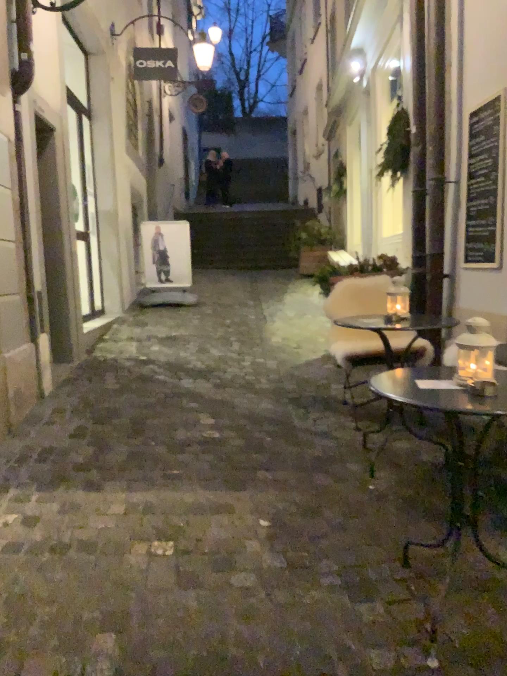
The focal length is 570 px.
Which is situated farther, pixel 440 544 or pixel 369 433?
pixel 369 433

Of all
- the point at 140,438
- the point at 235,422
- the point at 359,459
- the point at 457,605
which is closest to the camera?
the point at 457,605

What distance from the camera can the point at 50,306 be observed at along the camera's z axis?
4594mm

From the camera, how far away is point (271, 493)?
2.62 meters

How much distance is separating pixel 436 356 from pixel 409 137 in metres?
2.16

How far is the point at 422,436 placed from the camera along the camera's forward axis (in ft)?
10.3

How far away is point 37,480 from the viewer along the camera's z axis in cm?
268

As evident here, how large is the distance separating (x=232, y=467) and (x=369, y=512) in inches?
29.8

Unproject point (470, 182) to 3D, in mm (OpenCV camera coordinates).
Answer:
(1341, -914, 3482)

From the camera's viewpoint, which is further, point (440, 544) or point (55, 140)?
point (55, 140)

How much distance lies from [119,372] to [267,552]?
2.61 meters

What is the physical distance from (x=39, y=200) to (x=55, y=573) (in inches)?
127

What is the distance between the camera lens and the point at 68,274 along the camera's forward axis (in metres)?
4.74

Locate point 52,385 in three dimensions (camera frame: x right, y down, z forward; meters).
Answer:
(-1.45, 0.40, 4.12)

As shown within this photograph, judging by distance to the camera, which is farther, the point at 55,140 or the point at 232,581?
the point at 55,140

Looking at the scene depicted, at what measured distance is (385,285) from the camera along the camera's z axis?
3.54 meters

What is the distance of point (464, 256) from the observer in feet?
11.9

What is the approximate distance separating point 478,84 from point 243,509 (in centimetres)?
279

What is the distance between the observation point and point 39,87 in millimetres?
4195

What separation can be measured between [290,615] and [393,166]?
3.93m

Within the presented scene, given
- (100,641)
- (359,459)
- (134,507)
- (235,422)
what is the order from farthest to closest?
1. (235,422)
2. (359,459)
3. (134,507)
4. (100,641)

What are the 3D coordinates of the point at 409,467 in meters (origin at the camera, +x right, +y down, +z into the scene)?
(0.78, 0.68, 2.81)

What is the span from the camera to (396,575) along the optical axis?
2004 mm
